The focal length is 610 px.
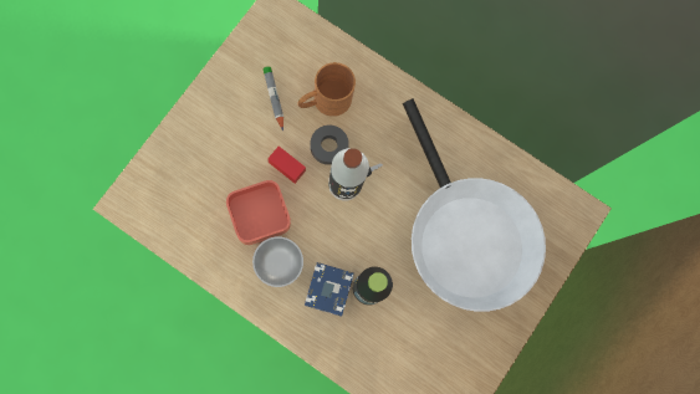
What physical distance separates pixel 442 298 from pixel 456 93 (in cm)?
69.5

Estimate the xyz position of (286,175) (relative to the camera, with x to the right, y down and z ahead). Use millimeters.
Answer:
(-118, -39, 1128)

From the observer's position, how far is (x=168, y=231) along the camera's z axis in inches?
43.17

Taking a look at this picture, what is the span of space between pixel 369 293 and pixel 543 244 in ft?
1.11

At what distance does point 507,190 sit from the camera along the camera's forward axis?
1.12 m

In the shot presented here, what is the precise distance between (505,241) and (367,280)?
0.30 meters

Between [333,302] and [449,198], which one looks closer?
[333,302]

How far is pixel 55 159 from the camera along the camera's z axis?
5.841 ft

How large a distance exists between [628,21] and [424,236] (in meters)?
0.49

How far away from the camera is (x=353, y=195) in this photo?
1.11 meters

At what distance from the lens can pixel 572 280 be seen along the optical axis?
1375 mm

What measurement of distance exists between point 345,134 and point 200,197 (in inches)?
11.50

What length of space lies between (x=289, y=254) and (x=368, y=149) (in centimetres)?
25.0

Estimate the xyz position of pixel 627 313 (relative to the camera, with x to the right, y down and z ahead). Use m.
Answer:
(0.460, 0.195, 1.029)

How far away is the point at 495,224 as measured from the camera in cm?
114.6

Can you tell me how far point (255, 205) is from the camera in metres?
1.12

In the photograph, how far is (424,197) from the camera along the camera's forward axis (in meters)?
1.15

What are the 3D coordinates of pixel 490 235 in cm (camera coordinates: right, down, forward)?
(25.9, 7.2, 114.0)

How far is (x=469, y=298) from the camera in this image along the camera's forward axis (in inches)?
43.45
